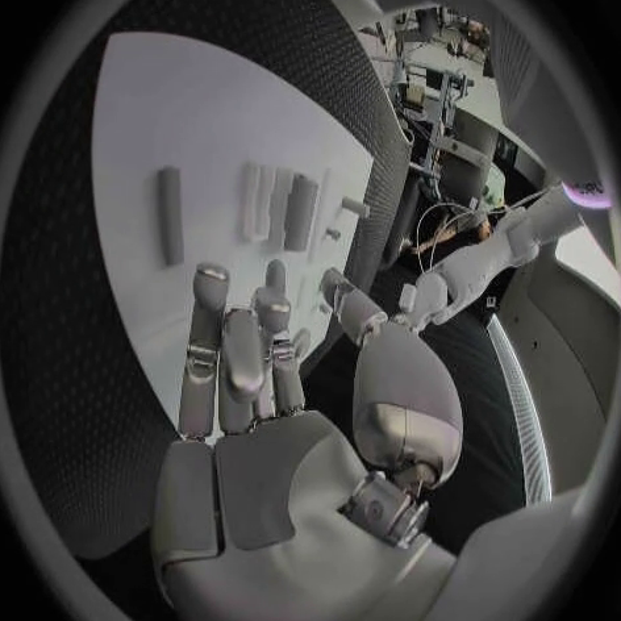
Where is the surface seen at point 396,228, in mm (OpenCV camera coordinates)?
(763, -580, 1388)

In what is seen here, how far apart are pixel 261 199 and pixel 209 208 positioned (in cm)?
4.8

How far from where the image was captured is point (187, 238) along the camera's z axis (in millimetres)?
104

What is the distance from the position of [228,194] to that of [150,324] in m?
0.102

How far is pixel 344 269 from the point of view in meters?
0.401

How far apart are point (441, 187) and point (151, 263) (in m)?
1.469

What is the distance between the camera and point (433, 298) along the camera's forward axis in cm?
34.1

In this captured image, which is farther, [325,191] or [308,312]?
[308,312]

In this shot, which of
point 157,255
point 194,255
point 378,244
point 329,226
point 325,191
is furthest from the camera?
point 378,244

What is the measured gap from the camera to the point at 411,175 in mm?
1111

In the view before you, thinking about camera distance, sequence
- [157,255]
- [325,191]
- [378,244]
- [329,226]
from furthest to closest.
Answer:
[378,244], [329,226], [325,191], [157,255]

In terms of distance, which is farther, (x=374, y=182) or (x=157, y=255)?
(x=374, y=182)

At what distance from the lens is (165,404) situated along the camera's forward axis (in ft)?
0.440

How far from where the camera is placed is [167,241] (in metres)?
0.084

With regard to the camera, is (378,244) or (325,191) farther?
(378,244)

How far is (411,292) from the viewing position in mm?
361

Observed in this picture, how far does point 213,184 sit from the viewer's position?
103 millimetres

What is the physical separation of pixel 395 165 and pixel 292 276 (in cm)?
44.3

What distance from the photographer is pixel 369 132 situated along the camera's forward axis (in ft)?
0.777

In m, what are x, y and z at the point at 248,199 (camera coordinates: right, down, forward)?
(-0.052, -0.075, 0.132)

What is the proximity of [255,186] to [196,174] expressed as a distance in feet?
0.171

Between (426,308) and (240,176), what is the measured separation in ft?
1.329

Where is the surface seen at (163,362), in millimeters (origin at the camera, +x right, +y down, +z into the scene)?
(-131, 38, 122)
